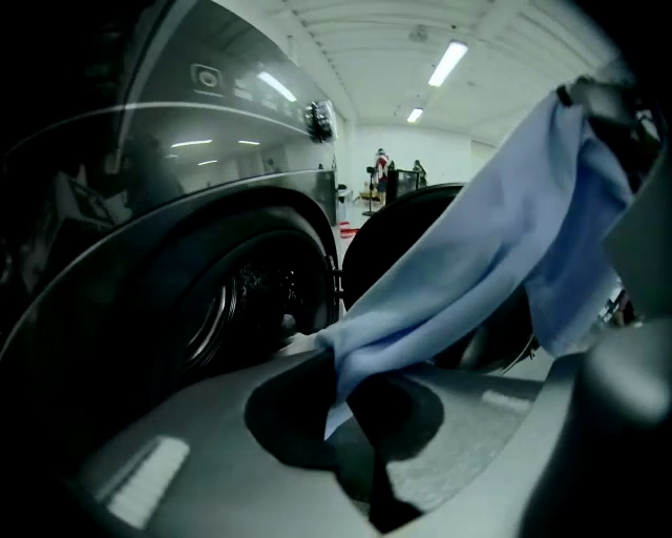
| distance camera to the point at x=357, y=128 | 3.94 metres. |
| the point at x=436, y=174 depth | 4.05 metres. |
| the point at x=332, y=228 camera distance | 0.29 metres. |
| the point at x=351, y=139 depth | 3.98 metres. |
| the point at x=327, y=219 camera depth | 0.25 metres. |
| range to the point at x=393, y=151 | 4.03 metres. |
